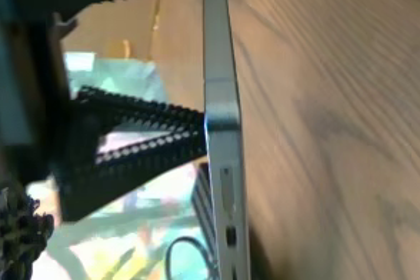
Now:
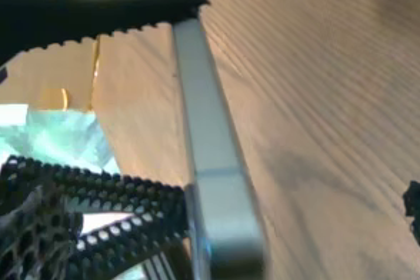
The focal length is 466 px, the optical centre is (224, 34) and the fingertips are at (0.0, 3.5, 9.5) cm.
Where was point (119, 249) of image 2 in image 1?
[163, 155]
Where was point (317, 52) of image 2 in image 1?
[351, 16]
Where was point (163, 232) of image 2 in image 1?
[196, 144]
